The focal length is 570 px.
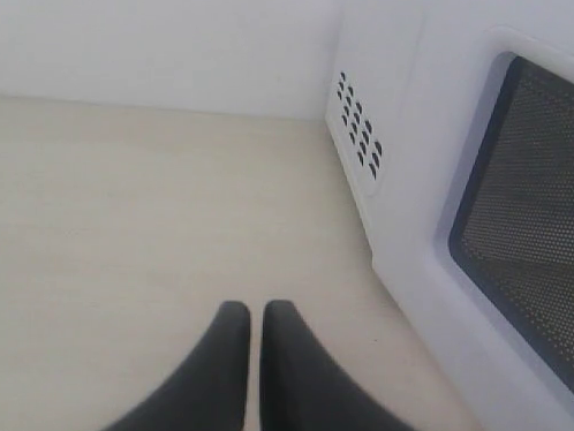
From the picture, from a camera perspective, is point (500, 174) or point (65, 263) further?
point (65, 263)

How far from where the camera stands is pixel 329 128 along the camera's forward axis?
0.634 meters

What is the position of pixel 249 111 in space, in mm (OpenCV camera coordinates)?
(-44, -122, 659)

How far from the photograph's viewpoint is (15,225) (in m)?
0.437

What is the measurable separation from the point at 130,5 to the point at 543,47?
0.440m

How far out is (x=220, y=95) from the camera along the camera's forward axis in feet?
2.112

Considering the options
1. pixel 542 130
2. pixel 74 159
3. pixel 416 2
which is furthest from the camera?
pixel 74 159

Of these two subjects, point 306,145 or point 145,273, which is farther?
point 306,145

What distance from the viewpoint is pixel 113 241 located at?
43.5 cm

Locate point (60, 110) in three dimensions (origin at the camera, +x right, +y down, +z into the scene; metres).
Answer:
(-0.250, -0.116, 0.618)

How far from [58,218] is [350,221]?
24.6 cm

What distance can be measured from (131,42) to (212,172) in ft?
0.585

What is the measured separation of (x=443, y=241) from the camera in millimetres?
359

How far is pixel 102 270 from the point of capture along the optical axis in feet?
1.328

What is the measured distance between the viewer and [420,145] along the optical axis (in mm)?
370

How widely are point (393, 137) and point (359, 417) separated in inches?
14.35

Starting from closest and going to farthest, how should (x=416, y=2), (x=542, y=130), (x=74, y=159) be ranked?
(x=542, y=130)
(x=416, y=2)
(x=74, y=159)

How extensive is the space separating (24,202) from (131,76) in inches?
8.55

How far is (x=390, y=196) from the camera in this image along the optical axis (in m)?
0.413

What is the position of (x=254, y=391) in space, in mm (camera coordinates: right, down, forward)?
(-6, 30, 98)

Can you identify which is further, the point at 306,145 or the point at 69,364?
the point at 306,145

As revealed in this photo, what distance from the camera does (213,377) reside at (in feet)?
0.266

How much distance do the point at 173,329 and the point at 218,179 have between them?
202 mm
